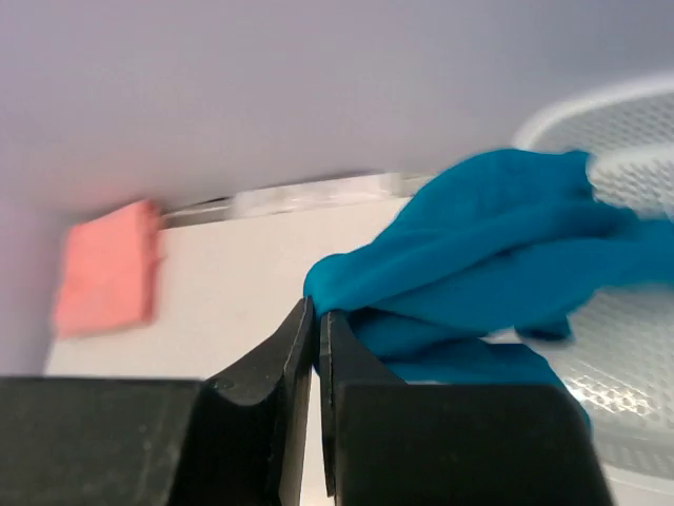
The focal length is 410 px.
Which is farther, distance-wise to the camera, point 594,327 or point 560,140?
point 560,140

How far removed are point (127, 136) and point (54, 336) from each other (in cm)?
52.7

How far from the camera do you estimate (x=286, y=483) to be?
7.0cm

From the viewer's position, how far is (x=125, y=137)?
595mm

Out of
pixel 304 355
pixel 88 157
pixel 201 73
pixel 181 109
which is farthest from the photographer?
pixel 88 157

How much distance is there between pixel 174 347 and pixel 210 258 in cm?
16.0

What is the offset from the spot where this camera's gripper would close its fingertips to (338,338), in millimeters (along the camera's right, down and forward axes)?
(7, 3, -50)

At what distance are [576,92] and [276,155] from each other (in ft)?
1.262

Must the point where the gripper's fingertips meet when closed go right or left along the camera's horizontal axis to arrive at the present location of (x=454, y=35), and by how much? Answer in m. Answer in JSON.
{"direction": "right", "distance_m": 0.113}

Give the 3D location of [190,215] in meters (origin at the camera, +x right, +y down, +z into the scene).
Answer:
(-0.276, -0.082, 0.773)

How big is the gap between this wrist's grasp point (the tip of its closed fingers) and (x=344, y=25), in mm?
321

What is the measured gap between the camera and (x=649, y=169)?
0.427 meters

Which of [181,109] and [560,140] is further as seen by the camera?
[181,109]

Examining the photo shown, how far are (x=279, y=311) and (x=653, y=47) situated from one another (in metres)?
0.516

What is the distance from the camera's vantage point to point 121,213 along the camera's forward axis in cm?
78.6

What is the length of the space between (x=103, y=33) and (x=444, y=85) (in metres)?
0.352

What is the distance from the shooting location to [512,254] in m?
0.176

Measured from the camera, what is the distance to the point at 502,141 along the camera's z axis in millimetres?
517

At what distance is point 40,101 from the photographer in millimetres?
529

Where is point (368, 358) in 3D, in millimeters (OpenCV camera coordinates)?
(7, 21, 88)

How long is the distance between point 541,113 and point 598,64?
0.218 ft

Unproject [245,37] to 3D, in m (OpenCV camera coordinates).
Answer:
(-0.089, -0.215, 0.398)

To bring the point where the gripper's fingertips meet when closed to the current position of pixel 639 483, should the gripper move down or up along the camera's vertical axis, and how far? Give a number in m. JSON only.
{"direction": "down", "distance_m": 0.186}

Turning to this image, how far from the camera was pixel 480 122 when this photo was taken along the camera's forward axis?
489 millimetres

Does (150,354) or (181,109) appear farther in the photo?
(150,354)

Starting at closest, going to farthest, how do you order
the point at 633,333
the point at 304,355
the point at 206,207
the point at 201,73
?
the point at 304,355 < the point at 633,333 < the point at 201,73 < the point at 206,207

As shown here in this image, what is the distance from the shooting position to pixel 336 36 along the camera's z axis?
1.268 ft
